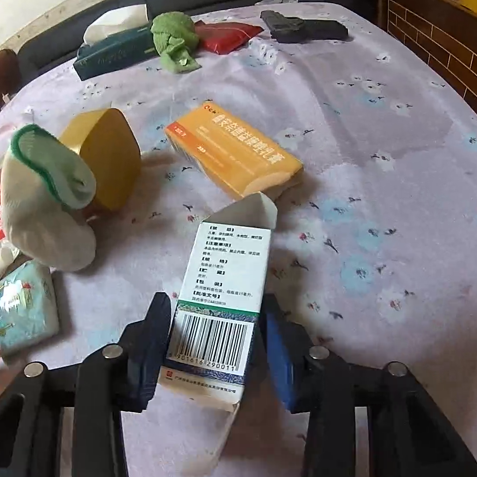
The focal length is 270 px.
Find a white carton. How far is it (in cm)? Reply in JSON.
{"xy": [211, 336], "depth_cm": 9.7}
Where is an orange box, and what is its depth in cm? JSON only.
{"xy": [243, 161], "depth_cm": 15.8}
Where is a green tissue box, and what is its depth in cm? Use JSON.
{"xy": [128, 47], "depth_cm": 33.7}
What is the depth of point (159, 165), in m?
0.208
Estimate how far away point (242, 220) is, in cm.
13.2
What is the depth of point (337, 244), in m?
0.142
